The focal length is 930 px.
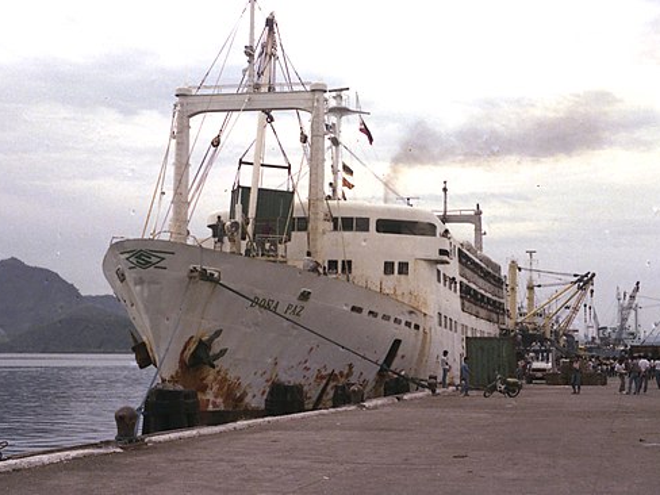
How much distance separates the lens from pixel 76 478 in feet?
38.4

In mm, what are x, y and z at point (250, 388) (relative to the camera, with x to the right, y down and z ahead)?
(-2235, 3992, 26397)

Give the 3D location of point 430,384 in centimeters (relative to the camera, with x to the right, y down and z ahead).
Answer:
(367, 500, 3405)

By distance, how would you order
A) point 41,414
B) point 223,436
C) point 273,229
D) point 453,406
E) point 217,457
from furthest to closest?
point 41,414 > point 273,229 > point 453,406 > point 223,436 > point 217,457

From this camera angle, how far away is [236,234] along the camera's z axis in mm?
28816

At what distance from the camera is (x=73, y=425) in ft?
154

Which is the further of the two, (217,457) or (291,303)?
(291,303)

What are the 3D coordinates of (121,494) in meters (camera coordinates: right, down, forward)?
(-2.32, 2.75, 10.39)

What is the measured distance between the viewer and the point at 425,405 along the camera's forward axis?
27.9 meters

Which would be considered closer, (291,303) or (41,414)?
(291,303)

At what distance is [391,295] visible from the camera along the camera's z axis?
3607cm

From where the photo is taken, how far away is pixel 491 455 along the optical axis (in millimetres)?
14308

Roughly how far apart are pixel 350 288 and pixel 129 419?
1481 centimetres

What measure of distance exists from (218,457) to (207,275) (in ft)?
38.4

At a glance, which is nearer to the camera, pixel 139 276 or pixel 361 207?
pixel 139 276

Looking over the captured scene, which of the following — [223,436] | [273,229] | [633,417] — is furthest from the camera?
[273,229]

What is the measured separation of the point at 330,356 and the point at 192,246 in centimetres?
634

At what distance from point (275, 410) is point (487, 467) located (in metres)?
13.8

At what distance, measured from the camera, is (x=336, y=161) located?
145ft

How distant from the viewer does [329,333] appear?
28.7 metres

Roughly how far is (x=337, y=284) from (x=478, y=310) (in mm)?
28956

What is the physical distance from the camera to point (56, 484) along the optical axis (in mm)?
11127

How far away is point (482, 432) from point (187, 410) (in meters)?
6.62
